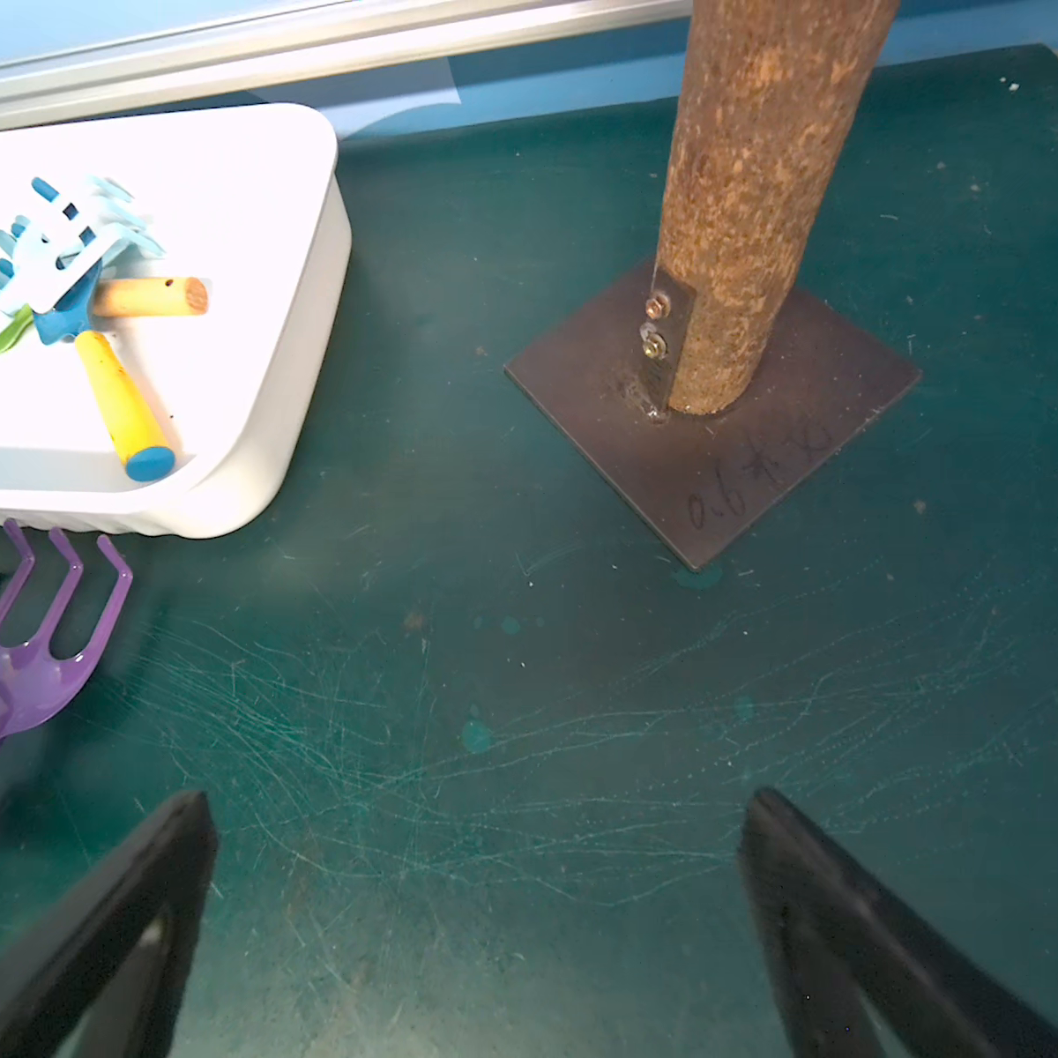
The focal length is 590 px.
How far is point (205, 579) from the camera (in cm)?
31.0
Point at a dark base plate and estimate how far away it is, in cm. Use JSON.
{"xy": [703, 472], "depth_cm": 28.8}
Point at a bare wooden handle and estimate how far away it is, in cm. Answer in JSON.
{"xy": [121, 295], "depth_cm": 39.1}
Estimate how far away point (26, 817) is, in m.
0.271
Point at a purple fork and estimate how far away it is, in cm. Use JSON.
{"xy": [15, 685], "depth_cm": 29.7}
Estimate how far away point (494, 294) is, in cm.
36.4
